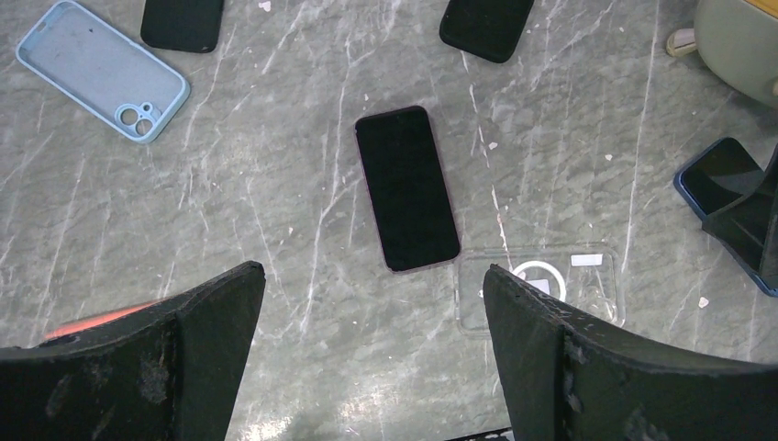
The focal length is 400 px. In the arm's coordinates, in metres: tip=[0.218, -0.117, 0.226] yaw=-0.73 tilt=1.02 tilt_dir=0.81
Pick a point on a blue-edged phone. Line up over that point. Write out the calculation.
Blue-edged phone: at (722, 175)
Going straight down, the gripper lands at: (370, 273)
Offset right in the picture ≈ 0.332 m
Offset up in the picture ≈ 0.094 m
Picture right, in the arm's axes = (cos(yaw), sin(yaw)) = (cos(-0.73), sin(-0.73)) = (0.745, -0.667)
Picture up, in the arm's axes = (-sin(yaw), cos(yaw)) = (0.667, 0.745)
Move = offset right × picture right + offset up × picture up = 0.332 × (0.745, -0.667) + 0.094 × (0.667, 0.745) = (0.310, -0.151) m
New position = tip + move = (0.218, -0.117) + (0.310, -0.151) = (0.528, -0.268) m
Distance to move = √(0.310² + (-0.151)²) = 0.345 m
Lined up to begin with (within 0.02 m)? 0.345 ≥ 0.02, so no
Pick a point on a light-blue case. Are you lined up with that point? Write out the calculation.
Light-blue case: at (95, 64)
Going straight down, the gripper lands at: (370, 273)
Offset right in the picture ≈ -0.265 m
Offset up in the picture ≈ 0.195 m
Picture right, in the arm's axes = (cos(yaw), sin(yaw)) = (cos(-0.73), sin(-0.73)) = (0.745, -0.667)
Picture up, in the arm's axes = (-sin(yaw), cos(yaw)) = (0.667, 0.745)
Move = offset right × picture right + offset up × picture up = -0.265 × (0.745, -0.667) + 0.195 × (0.667, 0.745) = (-0.067, 0.322) m
New position = tip + move = (0.218, -0.117) + (-0.067, 0.322) = (0.151, 0.205) m
Distance to move = √((-0.067)² + 0.322²) = 0.329 m
Lined up (within 0.02 m)? 0.329 ≥ 0.02, so no
